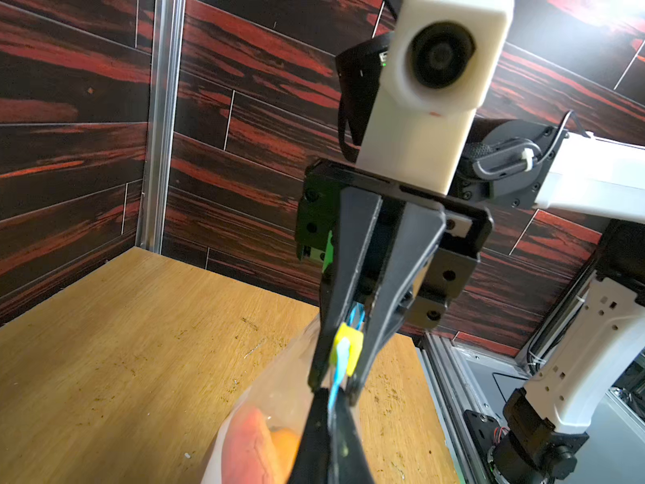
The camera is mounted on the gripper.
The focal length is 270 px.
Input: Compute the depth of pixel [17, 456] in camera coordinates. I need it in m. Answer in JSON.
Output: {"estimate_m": 0.273}
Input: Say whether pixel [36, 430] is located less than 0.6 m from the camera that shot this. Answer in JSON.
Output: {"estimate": true}
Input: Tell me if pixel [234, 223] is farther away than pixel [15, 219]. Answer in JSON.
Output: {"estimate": true}
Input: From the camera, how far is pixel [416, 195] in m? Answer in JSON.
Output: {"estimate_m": 0.136}
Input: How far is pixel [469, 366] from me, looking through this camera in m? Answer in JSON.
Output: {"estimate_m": 0.645}
